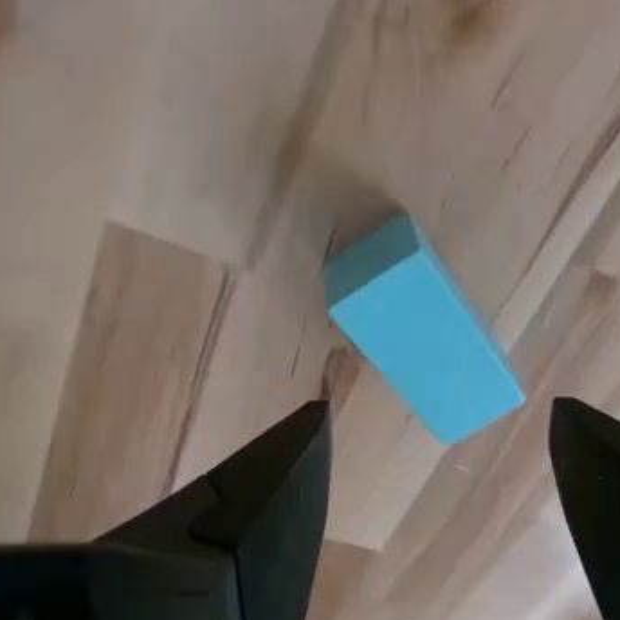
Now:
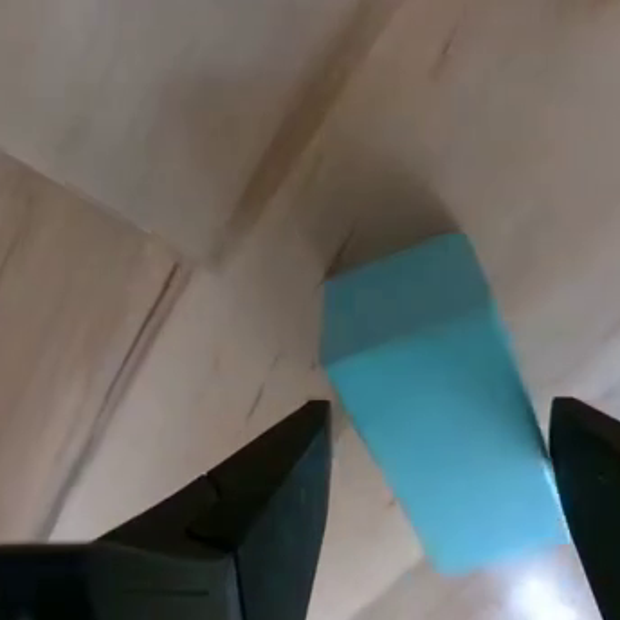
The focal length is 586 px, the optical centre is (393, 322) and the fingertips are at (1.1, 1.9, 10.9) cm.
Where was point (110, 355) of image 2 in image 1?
[194, 346]
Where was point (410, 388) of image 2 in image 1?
[385, 315]
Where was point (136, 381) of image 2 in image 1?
[213, 360]
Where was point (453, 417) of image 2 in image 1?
[419, 330]
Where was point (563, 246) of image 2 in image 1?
[477, 209]
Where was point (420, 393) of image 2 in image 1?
[393, 318]
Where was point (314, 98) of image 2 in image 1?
[294, 142]
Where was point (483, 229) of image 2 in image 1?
[421, 209]
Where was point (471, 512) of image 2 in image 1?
[453, 395]
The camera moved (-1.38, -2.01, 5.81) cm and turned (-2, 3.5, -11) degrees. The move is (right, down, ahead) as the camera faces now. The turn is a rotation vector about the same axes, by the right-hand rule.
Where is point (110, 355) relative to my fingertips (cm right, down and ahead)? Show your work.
Match in image 1: (194, 346)
Lens distortion: small
Without the rotation = (194, 346) rotated by (2, -3.5, 11) degrees = (154, 283)
Shift in y = 283 - 355 = -72 px
Pixels from centre = 283 - 322 = -39 px
Depth = (focal length * move down - pixels from centre * move ahead) / shift = (586 * (-2.01) - (-39) * 5.81) / (-72) = (-1177.86 - (-226.59)) / (-72) = -951.27 / (-72) = 13.2 cm
Right of the camera = (x - centre x) * depth / focal length = (110 - 393) * 13.2 / 586 = -6.4 cm
Down from the camera = (y - centre y) * depth / focal length = (355 - 322) * 13.2 / 586 = 0.7 cm
Offset = (right, down, depth) - fingertips = (-6.4, 0.7, 13.2) - (1.1, 1.9, 10.9) = (-7.5, -1.2, 2.3) cm
Between the fingers? no
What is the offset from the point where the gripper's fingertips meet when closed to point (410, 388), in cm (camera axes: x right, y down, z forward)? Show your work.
Match in image 1: (385, 315)
Lens distortion: small
Without the rotation = (385, 315) rotated by (2, -3.5, 11) degrees = (353, 290)
Shift in y = 290 - 388 = -98 px
Pixels from centre = 290 - 322 = -32 px
Depth = (focal length * move down - pixels from centre * move ahead) / shift = (586 * (-2.01) - (-32) * 5.81) / (-98) = (-1177.86 - (-185.92)) / (-98) = -991.94 / (-98) = 10.1 cm
Right of the camera = (x - centre x) * depth / focal length = (410 - 393) * 10.1 / 586 = 0.3 cm
Down from the camera = (y - centre y) * depth / focal length = (388 - 322) * 10.1 / 586 = 1.1 cm
Offset = (right, down, depth) - fingertips = (0.3, 1.1, 10.1) - (1.1, 1.9, 10.9) = (-0.8, -0.8, -0.8) cm
Between the fingers? yes
